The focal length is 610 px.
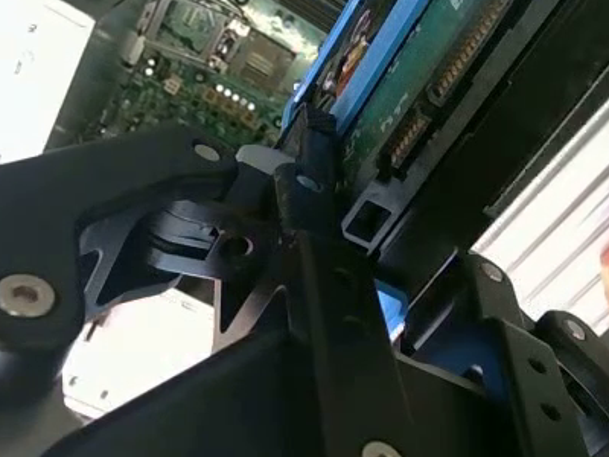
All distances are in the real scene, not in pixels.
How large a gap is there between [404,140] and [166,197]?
51 mm

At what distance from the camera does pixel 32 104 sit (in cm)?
36.4

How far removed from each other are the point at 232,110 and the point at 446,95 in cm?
40.1

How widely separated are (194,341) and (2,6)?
43.9 cm

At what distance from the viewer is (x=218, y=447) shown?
0.226 ft

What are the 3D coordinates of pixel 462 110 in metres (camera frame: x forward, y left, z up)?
(0.120, -0.032, 0.024)

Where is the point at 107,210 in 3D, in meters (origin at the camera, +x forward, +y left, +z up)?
(0.091, 0.029, 0.003)

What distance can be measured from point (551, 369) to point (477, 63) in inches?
2.29

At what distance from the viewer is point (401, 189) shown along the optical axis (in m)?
0.130

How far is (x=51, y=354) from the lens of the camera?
6.9 cm

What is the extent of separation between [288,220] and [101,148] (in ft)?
0.112

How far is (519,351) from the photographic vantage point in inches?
3.88

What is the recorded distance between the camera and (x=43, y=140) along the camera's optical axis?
1.238 ft

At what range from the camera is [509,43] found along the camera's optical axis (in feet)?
0.367

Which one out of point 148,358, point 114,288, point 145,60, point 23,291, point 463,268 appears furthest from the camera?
point 148,358

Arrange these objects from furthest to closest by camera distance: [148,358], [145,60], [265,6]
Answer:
[148,358], [145,60], [265,6]

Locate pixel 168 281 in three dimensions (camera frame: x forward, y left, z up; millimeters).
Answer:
(112, 25, -9)

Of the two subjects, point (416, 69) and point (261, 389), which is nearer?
point (261, 389)

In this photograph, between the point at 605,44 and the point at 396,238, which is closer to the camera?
the point at 605,44

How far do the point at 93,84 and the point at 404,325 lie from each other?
1.160ft

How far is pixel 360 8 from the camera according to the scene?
0.200m

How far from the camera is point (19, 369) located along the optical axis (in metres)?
0.067

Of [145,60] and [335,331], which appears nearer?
[335,331]
